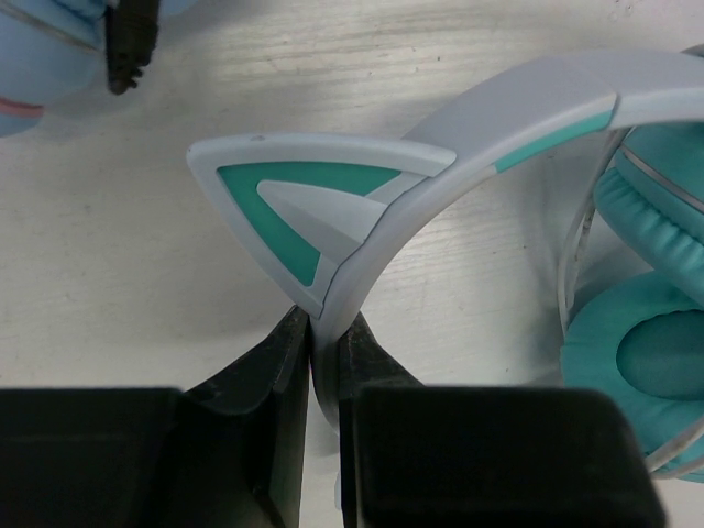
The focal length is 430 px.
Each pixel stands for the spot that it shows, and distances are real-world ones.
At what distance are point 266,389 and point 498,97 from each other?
0.077 m

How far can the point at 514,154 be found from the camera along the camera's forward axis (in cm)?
8.4

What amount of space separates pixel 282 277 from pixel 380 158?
0.130ft

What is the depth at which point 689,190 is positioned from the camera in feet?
0.325

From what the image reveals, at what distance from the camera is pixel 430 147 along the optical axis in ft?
0.289

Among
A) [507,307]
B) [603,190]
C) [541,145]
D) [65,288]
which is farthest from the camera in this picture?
[507,307]

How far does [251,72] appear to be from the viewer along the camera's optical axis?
148 mm

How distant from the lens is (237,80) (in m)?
0.148

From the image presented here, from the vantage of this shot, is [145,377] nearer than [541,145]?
No

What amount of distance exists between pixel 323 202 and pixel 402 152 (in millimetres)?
21

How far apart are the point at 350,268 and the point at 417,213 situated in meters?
0.022

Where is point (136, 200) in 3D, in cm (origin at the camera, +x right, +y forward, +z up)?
(-7.6, 15.8, 2.5)

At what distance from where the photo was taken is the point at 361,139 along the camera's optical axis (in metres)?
0.091

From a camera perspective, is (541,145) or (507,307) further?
(507,307)

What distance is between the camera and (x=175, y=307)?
0.570ft

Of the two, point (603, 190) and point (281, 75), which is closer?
point (603, 190)

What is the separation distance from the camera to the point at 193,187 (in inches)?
6.25

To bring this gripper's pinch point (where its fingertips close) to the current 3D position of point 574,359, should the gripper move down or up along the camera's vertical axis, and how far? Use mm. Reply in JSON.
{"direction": "down", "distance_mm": 21}

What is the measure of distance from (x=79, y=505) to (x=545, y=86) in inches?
3.90

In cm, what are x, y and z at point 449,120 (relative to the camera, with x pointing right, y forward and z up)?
(2.3, 9.5, 3.3)

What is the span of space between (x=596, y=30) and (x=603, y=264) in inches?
3.78

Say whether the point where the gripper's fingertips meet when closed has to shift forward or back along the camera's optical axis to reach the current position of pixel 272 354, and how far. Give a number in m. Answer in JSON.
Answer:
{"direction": "back", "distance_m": 0.050}

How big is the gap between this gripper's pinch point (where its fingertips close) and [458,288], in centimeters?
6.7

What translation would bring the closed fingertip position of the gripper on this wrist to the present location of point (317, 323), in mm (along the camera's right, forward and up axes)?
(-2, -32, 2)

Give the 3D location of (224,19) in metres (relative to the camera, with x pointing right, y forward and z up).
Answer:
(-0.039, 0.141, 0.082)

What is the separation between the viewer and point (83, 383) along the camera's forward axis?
18.0cm

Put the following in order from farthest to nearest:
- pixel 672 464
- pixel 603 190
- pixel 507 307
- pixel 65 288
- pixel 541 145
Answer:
pixel 507 307, pixel 65 288, pixel 672 464, pixel 603 190, pixel 541 145
